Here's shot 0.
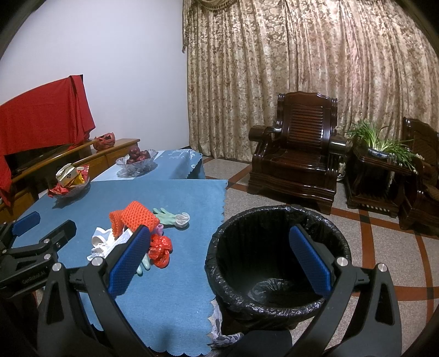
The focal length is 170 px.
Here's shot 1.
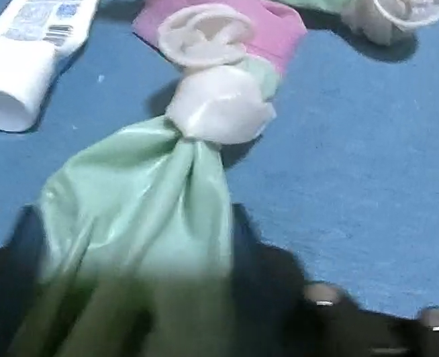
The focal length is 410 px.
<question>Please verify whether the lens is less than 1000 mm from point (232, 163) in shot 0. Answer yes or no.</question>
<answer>no</answer>
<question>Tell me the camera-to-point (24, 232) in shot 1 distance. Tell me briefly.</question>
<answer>It's 97 mm away.</answer>
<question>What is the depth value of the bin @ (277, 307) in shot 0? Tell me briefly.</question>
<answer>The camera is 212 mm from the bin @ (277, 307) in shot 0.</answer>
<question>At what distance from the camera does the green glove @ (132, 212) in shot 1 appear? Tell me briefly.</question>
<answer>About 117 mm.</answer>
